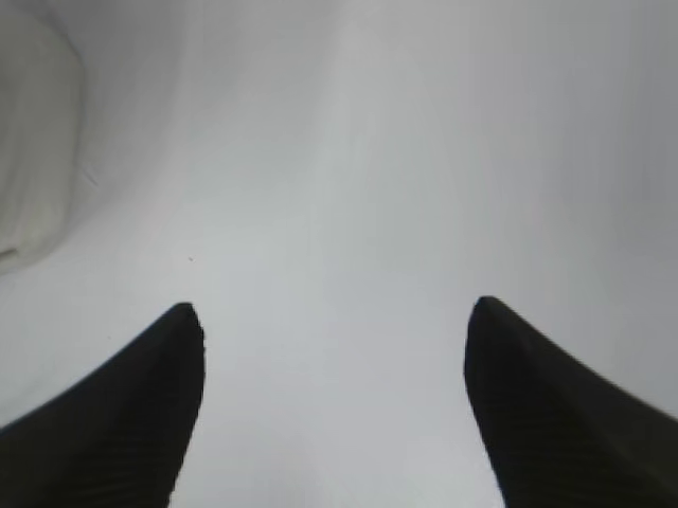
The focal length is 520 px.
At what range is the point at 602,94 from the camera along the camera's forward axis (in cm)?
30.0

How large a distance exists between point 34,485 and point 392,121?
26.2cm

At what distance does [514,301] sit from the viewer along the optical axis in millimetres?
301

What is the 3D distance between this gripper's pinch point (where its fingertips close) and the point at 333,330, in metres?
0.179

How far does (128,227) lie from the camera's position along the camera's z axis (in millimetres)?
291

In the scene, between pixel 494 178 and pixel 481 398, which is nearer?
pixel 481 398

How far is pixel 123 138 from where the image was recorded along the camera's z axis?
0.948ft

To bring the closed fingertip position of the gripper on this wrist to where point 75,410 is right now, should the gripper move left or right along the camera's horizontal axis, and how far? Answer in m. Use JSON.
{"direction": "left", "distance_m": 0.038}

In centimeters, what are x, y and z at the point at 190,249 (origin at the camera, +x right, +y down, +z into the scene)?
(-8.5, 0.8, 29.2)

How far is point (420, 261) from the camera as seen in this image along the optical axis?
0.298 m

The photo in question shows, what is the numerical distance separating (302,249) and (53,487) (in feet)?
0.775

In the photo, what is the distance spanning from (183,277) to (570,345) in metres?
0.225

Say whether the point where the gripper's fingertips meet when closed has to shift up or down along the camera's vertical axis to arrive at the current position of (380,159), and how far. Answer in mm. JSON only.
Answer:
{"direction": "up", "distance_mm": 68}

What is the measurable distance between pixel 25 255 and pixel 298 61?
17.8 centimetres

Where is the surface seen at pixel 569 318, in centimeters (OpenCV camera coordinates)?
(13.2, 4.8, 30.3)

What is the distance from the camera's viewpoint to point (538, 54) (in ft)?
0.976

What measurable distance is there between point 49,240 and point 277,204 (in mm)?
121

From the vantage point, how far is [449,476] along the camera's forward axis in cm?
30.3

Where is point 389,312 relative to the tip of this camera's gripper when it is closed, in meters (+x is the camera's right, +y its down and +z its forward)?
(0.029, 0.019, 0.177)

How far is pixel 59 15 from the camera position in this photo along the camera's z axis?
0.286 metres

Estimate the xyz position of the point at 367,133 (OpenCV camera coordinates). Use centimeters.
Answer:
(1.5, -5.7, 29.4)

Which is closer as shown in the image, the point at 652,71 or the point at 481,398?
the point at 481,398

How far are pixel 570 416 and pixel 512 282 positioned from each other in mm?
236

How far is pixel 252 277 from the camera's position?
0.965 ft

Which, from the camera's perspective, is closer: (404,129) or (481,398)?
(481,398)
